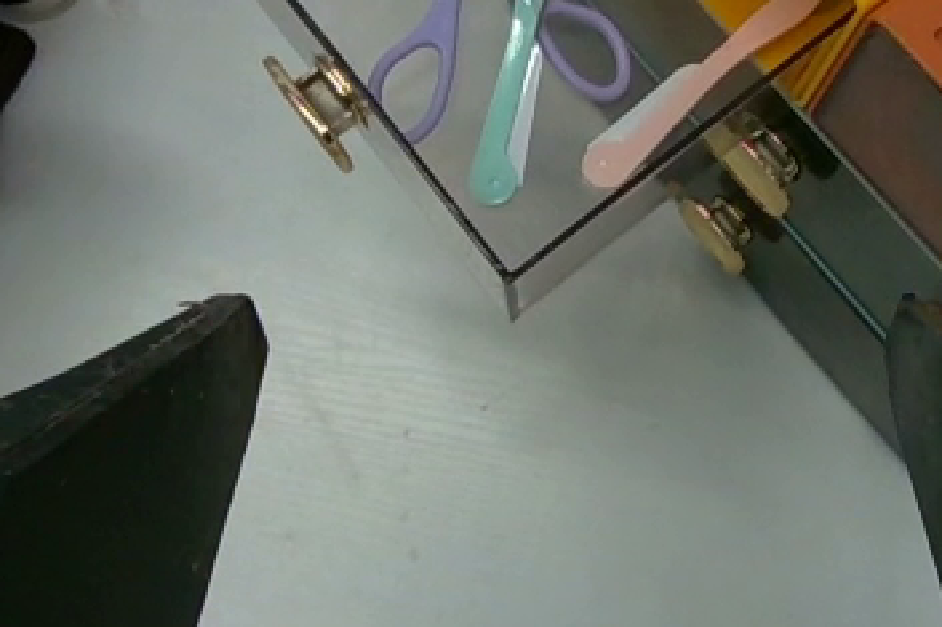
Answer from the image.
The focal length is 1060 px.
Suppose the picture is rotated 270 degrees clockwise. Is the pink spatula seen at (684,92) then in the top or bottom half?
top
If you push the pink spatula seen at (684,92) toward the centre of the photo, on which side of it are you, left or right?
right
